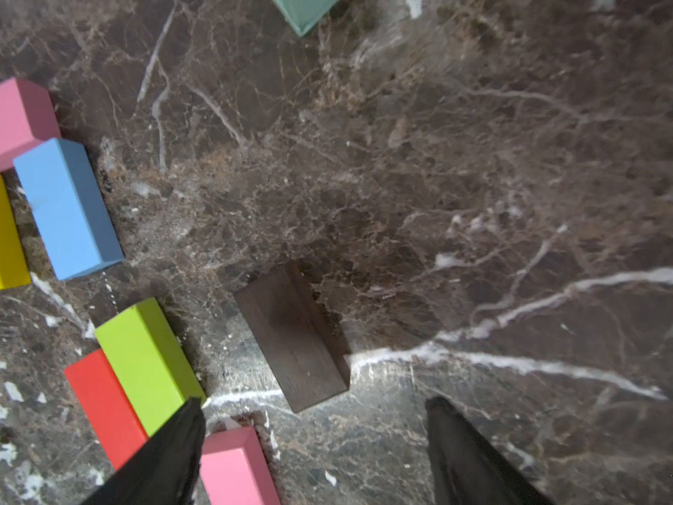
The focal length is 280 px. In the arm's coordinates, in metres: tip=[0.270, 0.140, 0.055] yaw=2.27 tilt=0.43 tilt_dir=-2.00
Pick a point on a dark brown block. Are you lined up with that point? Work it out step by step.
Dark brown block: at (290, 327)
Spot straight below the gripper: (329, 370)
Offset right in the picture ≈ -0.018 m
Offset up in the picture ≈ 0.018 m
Picture right, in the arm's axes = (cos(yaw), sin(yaw)) = (cos(2.27), sin(2.27)) = (-0.644, 0.765)
Picture up, in the arm's axes = (-sin(yaw), cos(yaw)) = (-0.765, -0.644)
Move = offset right × picture right + offset up × picture up = -0.018 × (-0.644, 0.765) + 0.018 × (-0.765, -0.644) = (-0.002, -0.025) m
Goal = tip + move = (0.270, 0.140) + (-0.002, -0.025) = (0.268, 0.115) m
Length of the move = √((-0.002)² + (-0.025)²) = 0.025 m
Lined up (within 0.02 m)? 0.025 ≥ 0.02, so no
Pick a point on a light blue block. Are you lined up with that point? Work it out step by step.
Light blue block: at (54, 171)
Spot straight below the gripper: (329, 370)
Offset right in the picture ≈ -0.134 m
Offset up in the picture ≈ 0.084 m
Picture right, in the arm's axes = (cos(yaw), sin(yaw)) = (cos(2.27), sin(2.27)) = (-0.644, 0.765)
Picture up, in the arm's axes = (-sin(yaw), cos(yaw)) = (-0.765, -0.644)
Move = offset right × picture right + offset up × picture up = -0.134 × (-0.644, 0.765) + 0.084 × (-0.765, -0.644) = (0.022, -0.157) m
Goal = tip + move = (0.270, 0.140) + (0.022, -0.157) = (0.292, -0.017) m
Length of the move = √(0.022² + (-0.157)²) = 0.159 m
Lined up (within 0.02 m)? 0.159 ≥ 0.02, so no
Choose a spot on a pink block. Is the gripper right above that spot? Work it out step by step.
Pink block: at (3, 121)
Spot straight below the gripper: (329, 370)
Offset right in the picture ≈ -0.162 m
Offset up in the picture ≈ 0.106 m
Picture right, in the arm's axes = (cos(yaw), sin(yaw)) = (cos(2.27), sin(2.27)) = (-0.644, 0.765)
Picture up, in the arm's axes = (-sin(yaw), cos(yaw)) = (-0.765, -0.644)
Move = offset right × picture right + offset up × picture up = -0.162 × (-0.644, 0.765) + 0.106 × (-0.765, -0.644) = (0.023, -0.192) m
Goal = tip + move = (0.270, 0.140) + (0.023, -0.192) = (0.293, -0.052) m
Length of the move = √(0.023² + (-0.192)²) = 0.193 m
Lined up (within 0.02 m)? 0.193 ≥ 0.02, so no
